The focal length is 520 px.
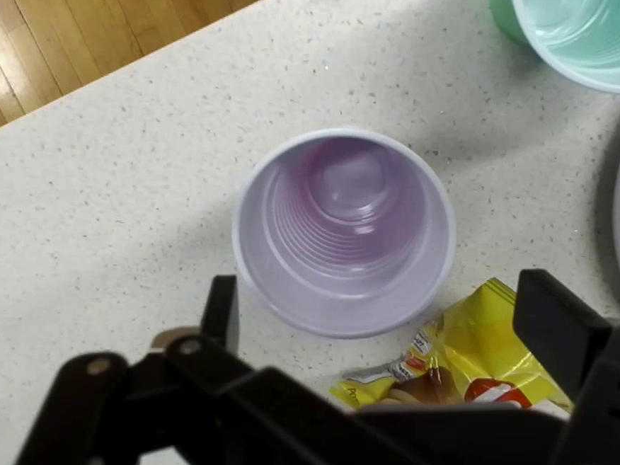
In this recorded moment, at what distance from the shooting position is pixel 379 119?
0.313 metres

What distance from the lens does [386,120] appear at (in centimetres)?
31.3

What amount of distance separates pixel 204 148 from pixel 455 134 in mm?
156

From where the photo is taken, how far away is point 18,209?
1.188 feet

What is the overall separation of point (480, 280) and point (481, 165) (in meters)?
0.075

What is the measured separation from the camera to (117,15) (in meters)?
1.161

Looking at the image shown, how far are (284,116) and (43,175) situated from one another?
176 millimetres

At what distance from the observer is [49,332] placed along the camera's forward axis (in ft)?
1.291

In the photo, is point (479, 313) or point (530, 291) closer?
point (530, 291)

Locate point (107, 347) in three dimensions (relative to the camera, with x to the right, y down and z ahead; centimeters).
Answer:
(-15.7, 8.9, 39.1)

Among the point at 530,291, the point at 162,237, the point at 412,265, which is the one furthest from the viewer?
the point at 162,237

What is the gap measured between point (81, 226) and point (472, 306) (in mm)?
266

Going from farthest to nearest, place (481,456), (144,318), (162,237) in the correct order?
(144,318)
(162,237)
(481,456)

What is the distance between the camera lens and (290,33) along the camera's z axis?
0.303 meters

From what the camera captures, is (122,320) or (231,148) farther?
(122,320)

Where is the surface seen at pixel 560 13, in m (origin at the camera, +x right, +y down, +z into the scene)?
(0.133, -0.117, 0.285)

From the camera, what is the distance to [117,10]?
115.8 cm

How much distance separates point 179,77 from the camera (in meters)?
0.319

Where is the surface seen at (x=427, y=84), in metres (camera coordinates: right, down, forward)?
(0.068, -0.086, 0.304)

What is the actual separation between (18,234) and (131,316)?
0.102m

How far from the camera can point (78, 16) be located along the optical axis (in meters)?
1.175

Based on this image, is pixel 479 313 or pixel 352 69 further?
pixel 352 69

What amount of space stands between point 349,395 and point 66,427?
0.270m
